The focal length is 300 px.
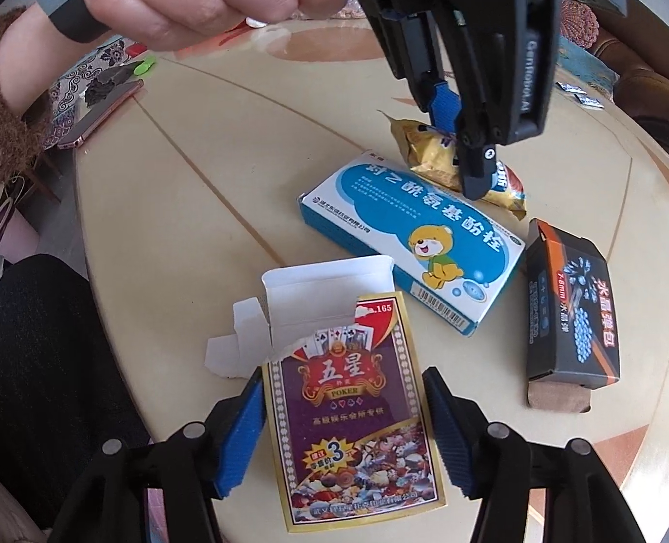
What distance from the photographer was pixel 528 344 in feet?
0.414

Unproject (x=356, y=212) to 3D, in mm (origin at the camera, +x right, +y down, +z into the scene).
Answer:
(11, -30, 151)

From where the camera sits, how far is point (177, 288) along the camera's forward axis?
16.2 centimetres

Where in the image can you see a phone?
[101, 114]

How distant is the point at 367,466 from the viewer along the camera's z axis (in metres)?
0.084

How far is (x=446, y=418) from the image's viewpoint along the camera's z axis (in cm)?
7.9

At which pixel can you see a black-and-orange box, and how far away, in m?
(574,309), 0.110 m

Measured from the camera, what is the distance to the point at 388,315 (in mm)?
112

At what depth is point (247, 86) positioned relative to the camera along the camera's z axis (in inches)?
11.19

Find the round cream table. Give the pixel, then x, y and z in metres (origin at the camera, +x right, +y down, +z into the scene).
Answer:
[179,202], at (-0.115, -0.053, 0.197)

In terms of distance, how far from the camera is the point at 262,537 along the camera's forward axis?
0.095 m

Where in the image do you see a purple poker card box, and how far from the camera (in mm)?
(350, 430), 91 mm

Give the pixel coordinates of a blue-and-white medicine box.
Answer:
[413,241]

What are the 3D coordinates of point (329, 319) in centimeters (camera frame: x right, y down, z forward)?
(-0.2, 2.0, 12.4)

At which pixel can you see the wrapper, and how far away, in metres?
(423, 148), 0.124 metres

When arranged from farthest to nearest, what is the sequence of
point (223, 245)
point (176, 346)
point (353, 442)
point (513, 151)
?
point (513, 151)
point (223, 245)
point (176, 346)
point (353, 442)

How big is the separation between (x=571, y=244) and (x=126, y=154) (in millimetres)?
392

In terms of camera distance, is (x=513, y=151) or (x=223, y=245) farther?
(x=513, y=151)

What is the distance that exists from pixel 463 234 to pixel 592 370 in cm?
9.5

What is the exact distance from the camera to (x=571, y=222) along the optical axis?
0.170m

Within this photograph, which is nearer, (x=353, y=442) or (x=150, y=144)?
(x=353, y=442)

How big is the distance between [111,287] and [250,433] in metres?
0.159

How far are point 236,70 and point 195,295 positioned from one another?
1.084 ft
